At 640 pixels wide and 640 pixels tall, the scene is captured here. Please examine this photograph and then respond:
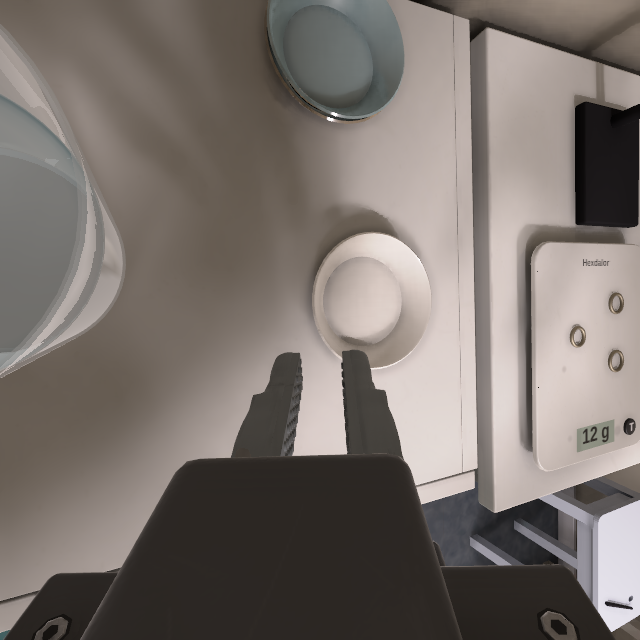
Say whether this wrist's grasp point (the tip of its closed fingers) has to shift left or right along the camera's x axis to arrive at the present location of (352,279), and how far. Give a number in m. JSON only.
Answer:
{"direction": "right", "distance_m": 0.024}

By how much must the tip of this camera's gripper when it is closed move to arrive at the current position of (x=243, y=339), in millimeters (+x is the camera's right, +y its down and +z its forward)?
(-54, -9, 83)

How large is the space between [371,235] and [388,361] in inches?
3.69

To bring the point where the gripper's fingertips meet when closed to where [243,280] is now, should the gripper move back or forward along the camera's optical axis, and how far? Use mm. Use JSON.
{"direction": "forward", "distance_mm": 82}

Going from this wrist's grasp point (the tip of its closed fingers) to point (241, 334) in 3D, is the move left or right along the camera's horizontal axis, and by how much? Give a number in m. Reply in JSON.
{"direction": "left", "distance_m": 0.055}

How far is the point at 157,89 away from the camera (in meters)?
0.225

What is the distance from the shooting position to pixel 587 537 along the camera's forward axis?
3.329 feet

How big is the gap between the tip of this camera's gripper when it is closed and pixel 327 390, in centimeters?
11.3

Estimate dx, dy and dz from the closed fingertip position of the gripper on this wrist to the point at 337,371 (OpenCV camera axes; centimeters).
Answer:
(1.3, 1.8, 11.1)

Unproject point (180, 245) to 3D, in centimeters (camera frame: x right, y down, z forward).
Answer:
(-9.0, -4.8, 23.3)

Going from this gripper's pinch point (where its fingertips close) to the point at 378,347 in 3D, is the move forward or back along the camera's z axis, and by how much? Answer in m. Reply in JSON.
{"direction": "forward", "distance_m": 0.115}

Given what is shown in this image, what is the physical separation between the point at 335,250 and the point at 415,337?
0.093 meters

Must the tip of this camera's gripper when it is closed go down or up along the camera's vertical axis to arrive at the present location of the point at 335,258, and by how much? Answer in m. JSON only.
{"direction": "up", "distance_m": 0.066}

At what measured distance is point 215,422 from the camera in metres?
0.245

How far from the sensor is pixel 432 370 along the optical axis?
1.024 ft

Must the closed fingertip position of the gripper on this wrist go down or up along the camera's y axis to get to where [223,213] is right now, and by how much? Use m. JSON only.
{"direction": "up", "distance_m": 0.094}

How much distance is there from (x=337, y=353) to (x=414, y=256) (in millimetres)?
96

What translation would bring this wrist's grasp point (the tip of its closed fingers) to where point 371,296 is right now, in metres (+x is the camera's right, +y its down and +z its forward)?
(0.039, -0.040, 0.115)

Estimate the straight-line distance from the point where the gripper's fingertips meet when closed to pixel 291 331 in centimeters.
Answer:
9.9

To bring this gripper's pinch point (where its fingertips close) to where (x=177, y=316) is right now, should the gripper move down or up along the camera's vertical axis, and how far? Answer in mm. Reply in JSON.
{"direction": "up", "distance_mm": 24}
